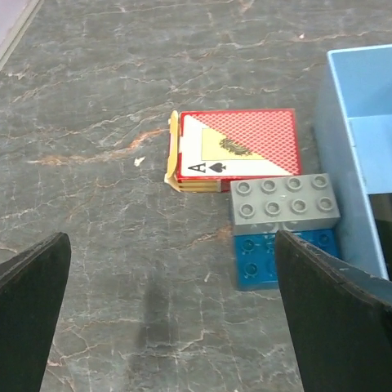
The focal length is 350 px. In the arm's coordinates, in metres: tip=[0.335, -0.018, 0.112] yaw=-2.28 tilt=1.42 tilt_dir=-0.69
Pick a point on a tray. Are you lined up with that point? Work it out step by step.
Tray: pixel (334, 122)
Where the gripper would land if it went straight down: (191, 301)
Offset right in the picture ≈ 0.099 m
Offset up in the picture ≈ 0.094 m
Picture right, in the arm's axes = (cos(yaw), sin(yaw)) = (cos(-2.28), sin(-2.28)) = (-0.651, -0.759)
Picture up, in the arm's axes = (-sin(yaw), cos(yaw)) = (0.759, -0.651)
Move = offset right × picture right + offset up × picture up = 0.099 × (-0.651, -0.759) + 0.094 × (0.759, -0.651) = (0.007, -0.136) m
Goal = tip + move = (0.335, -0.018) + (0.007, -0.136) = (0.342, -0.154) m
Distance to move = √(0.007² + (-0.136)²) = 0.136 m
Lined up (within 0.02 m)? 0.136 ≥ 0.02, so no
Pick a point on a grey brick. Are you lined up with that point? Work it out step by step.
Grey brick: pixel (286, 203)
Where the gripper would land if it went straight down: (191, 301)
Offset right in the picture ≈ 0.064 m
Offset up in the picture ≈ 0.048 m
Picture right, in the arm's axes = (cos(yaw), sin(yaw)) = (cos(-2.28), sin(-2.28)) = (-0.651, -0.759)
Picture up, in the arm's axes = (-sin(yaw), cos(yaw)) = (0.759, -0.651)
Move = offset right × picture right + offset up × picture up = 0.064 × (-0.651, -0.759) + 0.048 × (0.759, -0.651) = (-0.005, -0.080) m
Goal = tip + move = (0.335, -0.018) + (-0.005, -0.080) = (0.330, -0.098) m
Distance to move = √((-0.005)² + (-0.080)²) = 0.080 m
Lined up (within 0.02 m)? 0.080 ≥ 0.02, so no
